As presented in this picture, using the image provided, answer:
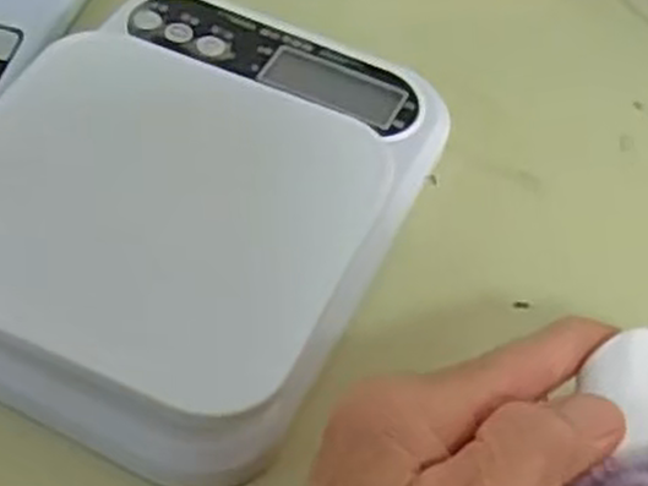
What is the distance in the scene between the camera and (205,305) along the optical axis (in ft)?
0.95

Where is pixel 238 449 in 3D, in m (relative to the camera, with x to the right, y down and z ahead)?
(-0.025, 0.060, 0.278)

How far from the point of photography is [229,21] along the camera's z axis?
396 millimetres

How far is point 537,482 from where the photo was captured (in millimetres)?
226

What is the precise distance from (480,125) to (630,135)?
60mm

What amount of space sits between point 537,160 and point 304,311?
0.15 meters

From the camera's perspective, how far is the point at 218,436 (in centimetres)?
27.6

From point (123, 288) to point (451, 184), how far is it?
0.15 m

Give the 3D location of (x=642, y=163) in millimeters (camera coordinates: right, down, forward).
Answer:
(125, -31, 405)

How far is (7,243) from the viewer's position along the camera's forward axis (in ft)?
0.94

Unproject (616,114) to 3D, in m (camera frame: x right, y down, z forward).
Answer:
(0.120, -0.053, 0.423)

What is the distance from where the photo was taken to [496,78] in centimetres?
42.7

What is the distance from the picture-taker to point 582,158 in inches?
15.97

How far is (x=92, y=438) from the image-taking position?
27.9 cm

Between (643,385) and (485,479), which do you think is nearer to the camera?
(485,479)

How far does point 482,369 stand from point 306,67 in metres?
0.17

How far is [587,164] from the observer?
0.40m

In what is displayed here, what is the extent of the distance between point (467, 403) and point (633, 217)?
174mm
